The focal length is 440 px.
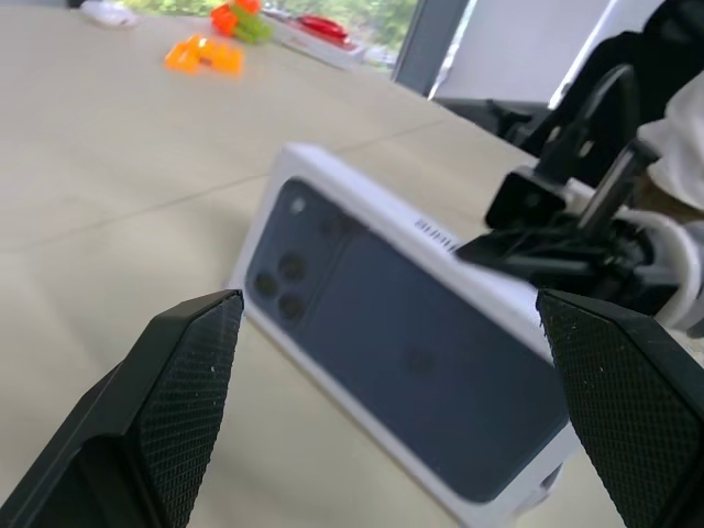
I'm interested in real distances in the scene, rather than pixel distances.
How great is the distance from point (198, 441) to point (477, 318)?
0.12m

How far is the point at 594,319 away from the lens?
0.08 m

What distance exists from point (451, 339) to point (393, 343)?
0.090 ft

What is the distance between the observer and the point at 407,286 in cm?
18.4

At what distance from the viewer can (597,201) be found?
0.20m

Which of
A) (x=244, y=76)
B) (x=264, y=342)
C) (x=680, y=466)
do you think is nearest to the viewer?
(x=680, y=466)

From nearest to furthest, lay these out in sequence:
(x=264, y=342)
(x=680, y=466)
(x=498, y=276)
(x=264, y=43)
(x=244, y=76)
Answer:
1. (x=680, y=466)
2. (x=498, y=276)
3. (x=264, y=342)
4. (x=244, y=76)
5. (x=264, y=43)

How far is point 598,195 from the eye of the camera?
0.652 feet

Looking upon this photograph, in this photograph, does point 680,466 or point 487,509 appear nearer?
point 680,466

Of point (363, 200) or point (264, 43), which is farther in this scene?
point (264, 43)

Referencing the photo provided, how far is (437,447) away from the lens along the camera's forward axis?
194 millimetres

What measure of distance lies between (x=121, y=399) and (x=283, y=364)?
16.8 centimetres

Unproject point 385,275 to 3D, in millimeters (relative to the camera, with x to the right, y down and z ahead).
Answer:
(14, 3, 189)

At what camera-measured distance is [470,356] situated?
176mm

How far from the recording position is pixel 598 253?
0.629 ft

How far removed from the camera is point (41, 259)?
0.746 feet

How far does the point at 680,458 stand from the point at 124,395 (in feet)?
0.25

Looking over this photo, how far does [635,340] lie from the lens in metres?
0.07

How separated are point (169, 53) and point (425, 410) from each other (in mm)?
487

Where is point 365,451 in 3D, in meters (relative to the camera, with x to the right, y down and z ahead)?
(0.006, 0.085, 0.205)

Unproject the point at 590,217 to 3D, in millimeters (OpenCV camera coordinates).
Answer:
(108, -24, 200)

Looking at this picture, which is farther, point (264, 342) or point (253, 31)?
point (253, 31)
